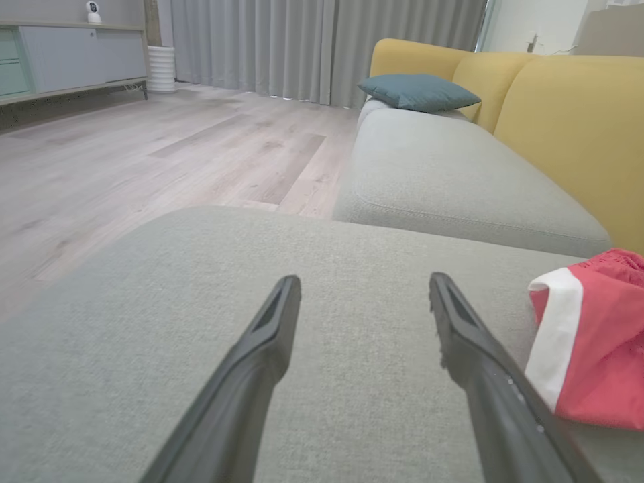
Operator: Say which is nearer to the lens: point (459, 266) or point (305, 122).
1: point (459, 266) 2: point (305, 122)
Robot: 1
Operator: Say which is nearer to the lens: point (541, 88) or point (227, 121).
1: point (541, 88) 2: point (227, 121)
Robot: 1
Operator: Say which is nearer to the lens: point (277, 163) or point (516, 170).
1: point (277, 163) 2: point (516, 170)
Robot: 2
